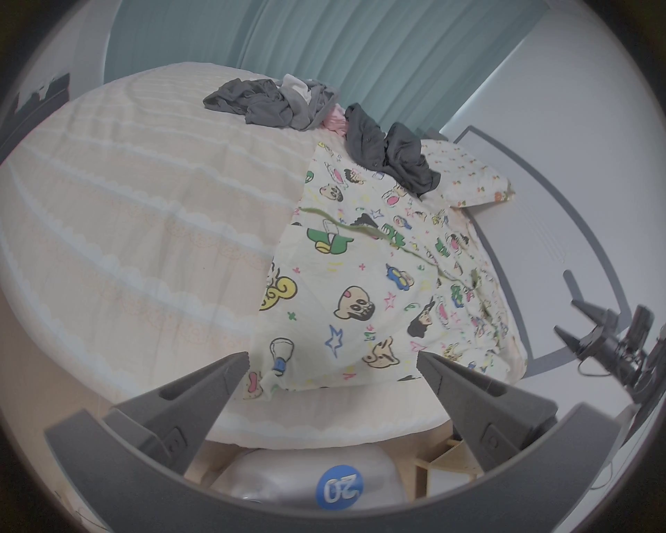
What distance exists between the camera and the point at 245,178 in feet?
0.686

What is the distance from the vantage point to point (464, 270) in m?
0.386

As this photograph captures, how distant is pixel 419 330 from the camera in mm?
215

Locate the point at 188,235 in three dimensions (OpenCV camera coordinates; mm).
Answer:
(-135, -30, 139)

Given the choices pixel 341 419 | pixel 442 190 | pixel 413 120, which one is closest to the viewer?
pixel 341 419

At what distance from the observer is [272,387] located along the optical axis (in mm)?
119

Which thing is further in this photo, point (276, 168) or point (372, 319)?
point (276, 168)

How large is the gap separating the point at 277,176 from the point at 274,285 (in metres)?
0.180

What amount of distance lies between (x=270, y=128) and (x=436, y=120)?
64.77 inches

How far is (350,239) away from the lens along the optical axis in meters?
0.195

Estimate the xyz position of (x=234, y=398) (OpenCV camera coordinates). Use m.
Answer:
(-0.073, 0.098, 0.105)

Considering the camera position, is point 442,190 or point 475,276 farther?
point 442,190

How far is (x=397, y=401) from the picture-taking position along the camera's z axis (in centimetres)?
15.8

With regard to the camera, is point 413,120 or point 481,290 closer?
point 481,290

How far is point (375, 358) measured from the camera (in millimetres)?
170

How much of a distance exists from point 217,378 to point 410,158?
21.81 inches

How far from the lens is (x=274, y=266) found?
0.518 ft

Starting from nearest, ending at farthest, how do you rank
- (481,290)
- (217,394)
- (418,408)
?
1. (217,394)
2. (418,408)
3. (481,290)

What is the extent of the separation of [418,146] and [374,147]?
16.1 centimetres

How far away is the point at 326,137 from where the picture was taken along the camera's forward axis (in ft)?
1.410

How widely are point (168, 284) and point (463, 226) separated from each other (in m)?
0.895

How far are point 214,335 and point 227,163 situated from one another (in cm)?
22.4

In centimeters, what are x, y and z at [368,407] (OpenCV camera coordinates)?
(3.5, 13.6, 14.3)
